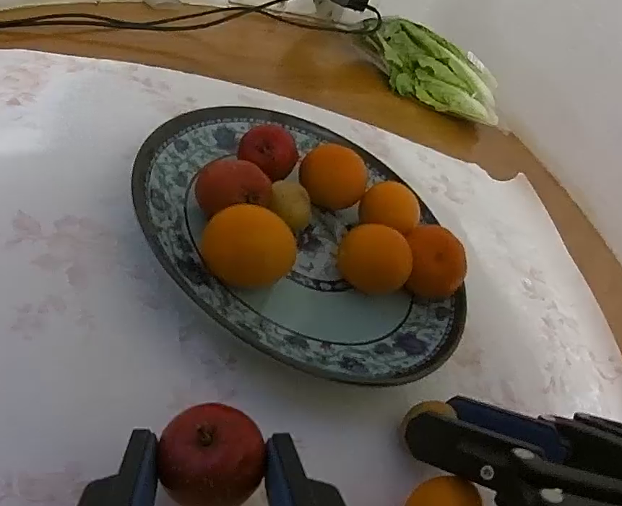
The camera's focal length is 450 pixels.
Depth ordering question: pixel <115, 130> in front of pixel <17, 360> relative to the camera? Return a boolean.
False
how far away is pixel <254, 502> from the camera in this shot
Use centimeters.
About 12.6 cm.
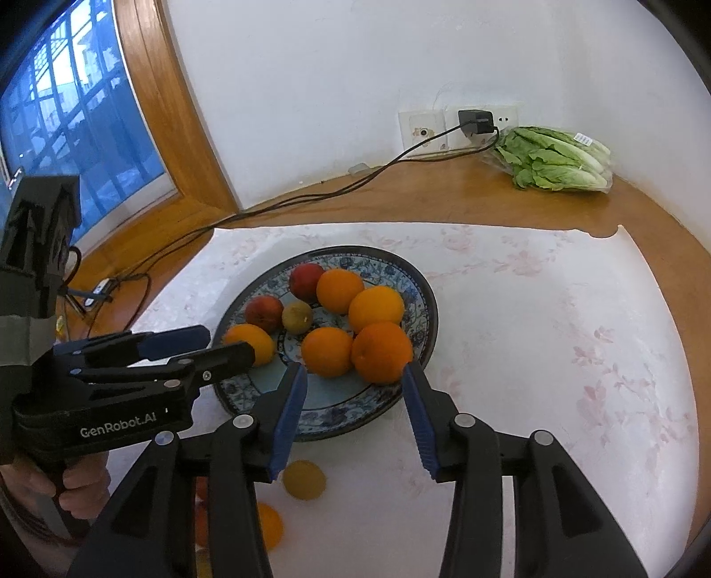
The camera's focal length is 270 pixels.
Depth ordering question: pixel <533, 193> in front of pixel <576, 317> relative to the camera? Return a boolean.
False
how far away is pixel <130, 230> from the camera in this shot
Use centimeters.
About 43.2 cm.
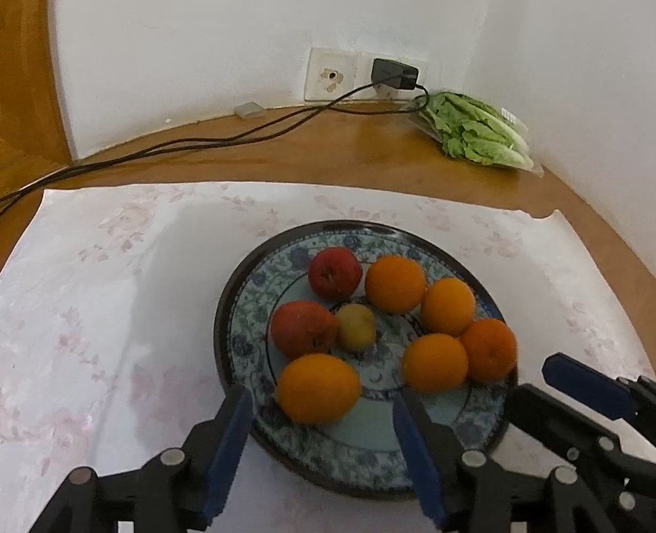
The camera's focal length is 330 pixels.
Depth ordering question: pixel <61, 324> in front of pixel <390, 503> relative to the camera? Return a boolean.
False
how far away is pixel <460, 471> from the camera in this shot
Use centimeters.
About 6.5 cm.
